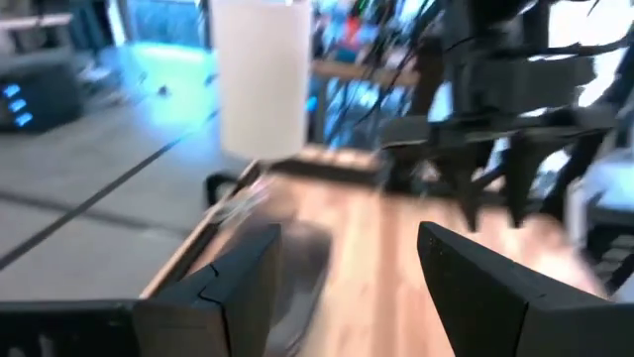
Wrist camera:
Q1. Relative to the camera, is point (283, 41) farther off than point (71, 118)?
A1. no

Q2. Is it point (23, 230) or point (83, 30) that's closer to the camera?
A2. point (23, 230)

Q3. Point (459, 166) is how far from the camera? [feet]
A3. approximately 0.9ft

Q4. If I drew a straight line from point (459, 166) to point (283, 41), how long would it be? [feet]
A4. approximately 1.1ft

